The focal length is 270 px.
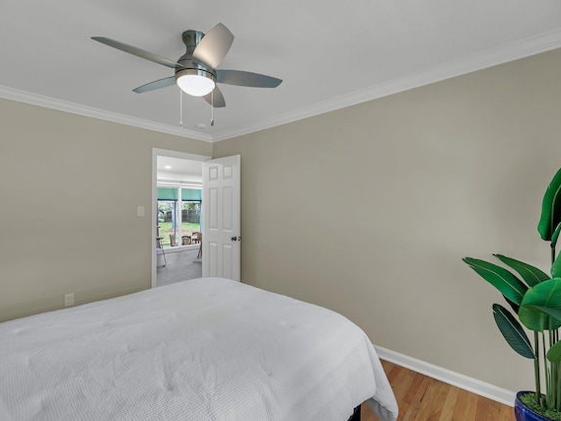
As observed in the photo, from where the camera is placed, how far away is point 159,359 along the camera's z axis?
3.81 ft

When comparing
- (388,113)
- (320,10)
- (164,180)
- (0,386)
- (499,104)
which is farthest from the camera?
(164,180)

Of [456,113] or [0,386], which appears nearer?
[0,386]

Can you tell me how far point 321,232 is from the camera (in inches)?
113

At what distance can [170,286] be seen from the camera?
84.7 inches

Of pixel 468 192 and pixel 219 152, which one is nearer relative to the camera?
pixel 468 192

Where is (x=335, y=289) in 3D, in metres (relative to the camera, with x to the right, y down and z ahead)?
(0.55, 0.80, 2.75)

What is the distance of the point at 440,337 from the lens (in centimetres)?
218

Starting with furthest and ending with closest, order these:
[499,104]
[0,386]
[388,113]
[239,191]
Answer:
[239,191] > [388,113] > [499,104] > [0,386]

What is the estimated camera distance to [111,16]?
4.89 feet

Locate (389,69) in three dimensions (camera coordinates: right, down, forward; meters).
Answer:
(0.85, -1.09, 2.13)

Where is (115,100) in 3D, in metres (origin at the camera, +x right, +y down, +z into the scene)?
(-1.63, -1.09, 2.63)

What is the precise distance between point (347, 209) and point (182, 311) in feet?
5.66

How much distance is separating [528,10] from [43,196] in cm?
394

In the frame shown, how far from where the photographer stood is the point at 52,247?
2.62 metres

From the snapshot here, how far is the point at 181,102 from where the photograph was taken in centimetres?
268

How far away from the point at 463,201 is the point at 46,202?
3.70 m

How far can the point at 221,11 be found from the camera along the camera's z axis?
4.80ft

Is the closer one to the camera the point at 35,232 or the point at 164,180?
the point at 35,232

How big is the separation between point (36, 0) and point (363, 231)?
2692 mm

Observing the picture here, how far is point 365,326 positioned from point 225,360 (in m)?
1.79

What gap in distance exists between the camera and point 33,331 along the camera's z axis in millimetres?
1368

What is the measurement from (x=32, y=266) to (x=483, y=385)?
154 inches
